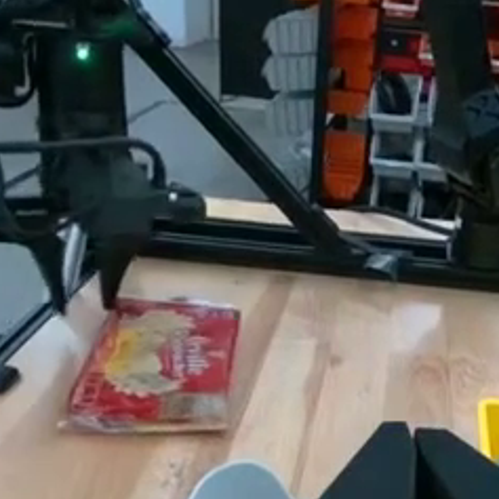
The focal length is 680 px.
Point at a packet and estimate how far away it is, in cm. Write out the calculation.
Location: (154, 361)
Edges: (85, 362), (232, 370)
Size in the image = √((232 - 85)² + (370 - 362)²) = 147 px
Physical size ≈ 10.1 cm
Distance = focal length × physical size / size in the image = 680 × 10.1 / 147 = 46.7 cm
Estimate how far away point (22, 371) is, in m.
0.477
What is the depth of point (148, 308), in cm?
54.0
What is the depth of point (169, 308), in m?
0.544
